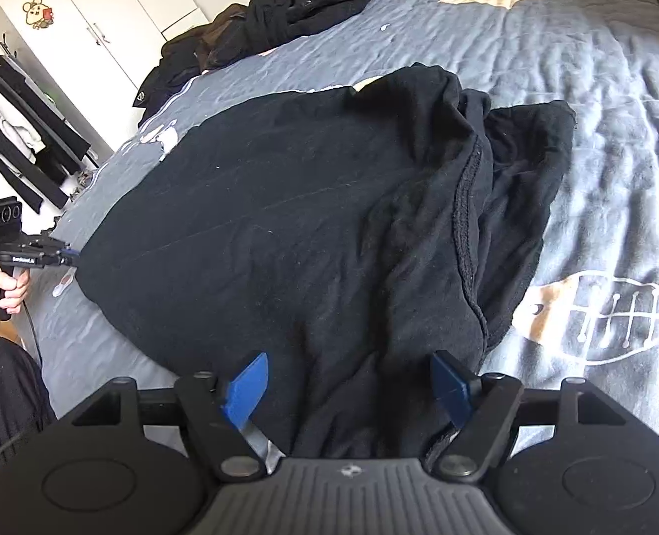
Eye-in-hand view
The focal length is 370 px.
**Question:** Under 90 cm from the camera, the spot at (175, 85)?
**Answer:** No

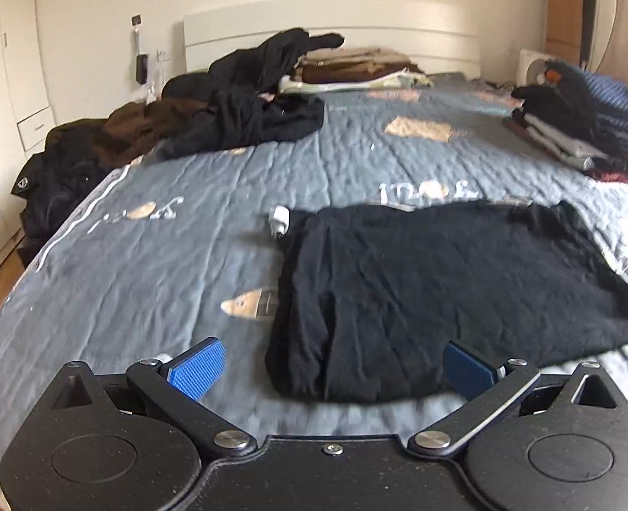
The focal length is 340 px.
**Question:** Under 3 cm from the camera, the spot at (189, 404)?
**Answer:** No

